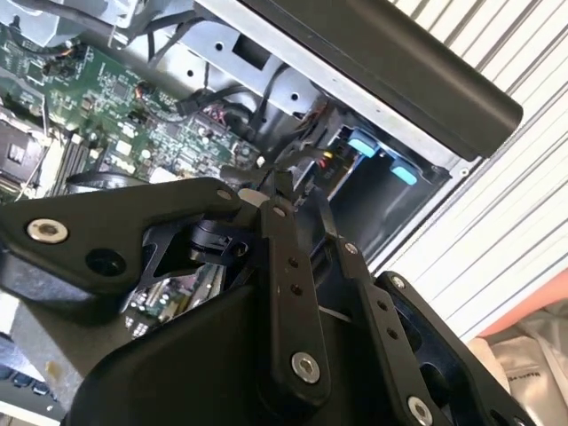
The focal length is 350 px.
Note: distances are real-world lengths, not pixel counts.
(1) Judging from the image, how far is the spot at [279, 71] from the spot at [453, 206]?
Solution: About 26.4 centimetres
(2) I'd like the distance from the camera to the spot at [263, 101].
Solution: About 24.9 centimetres
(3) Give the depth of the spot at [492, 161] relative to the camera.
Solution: About 36.5 centimetres
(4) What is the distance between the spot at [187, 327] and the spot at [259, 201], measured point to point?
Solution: About 6.2 centimetres
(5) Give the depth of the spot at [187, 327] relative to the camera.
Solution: About 6.8 centimetres
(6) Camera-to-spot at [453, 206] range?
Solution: About 39.1 centimetres
